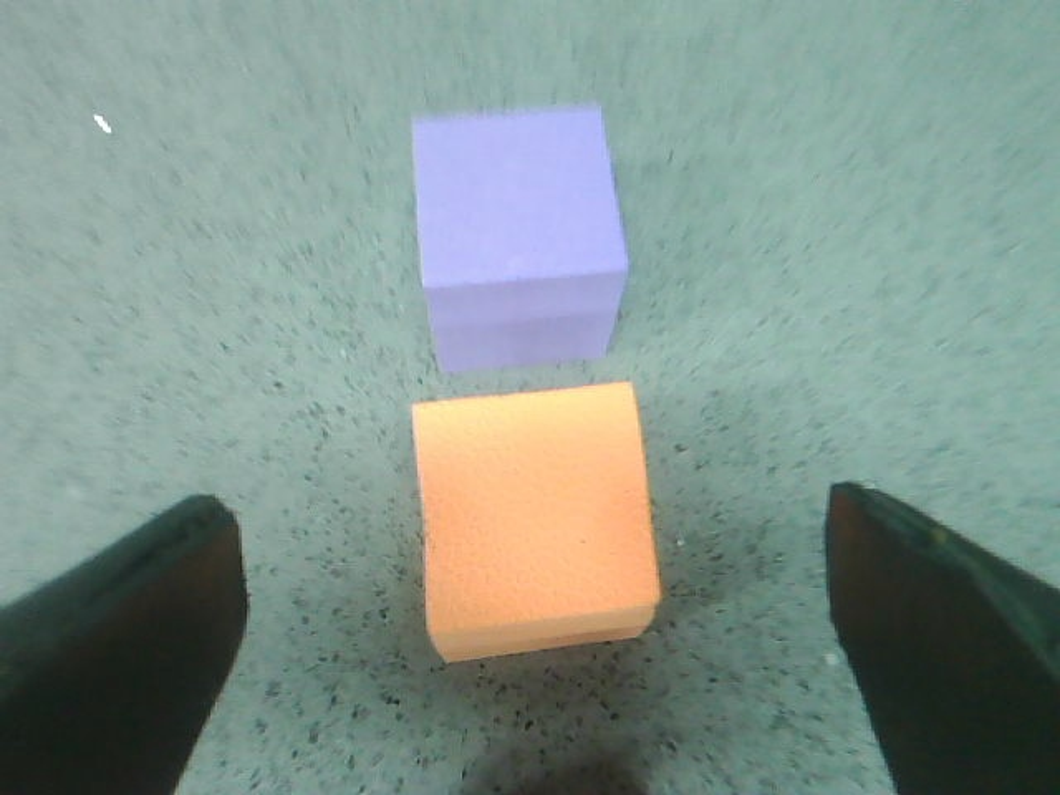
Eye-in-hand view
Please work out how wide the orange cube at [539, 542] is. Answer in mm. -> 56 mm
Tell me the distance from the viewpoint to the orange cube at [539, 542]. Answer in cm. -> 19.9 cm
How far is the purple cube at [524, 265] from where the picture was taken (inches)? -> 9.2 in
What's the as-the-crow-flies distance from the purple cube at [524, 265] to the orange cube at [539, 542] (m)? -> 0.080 m
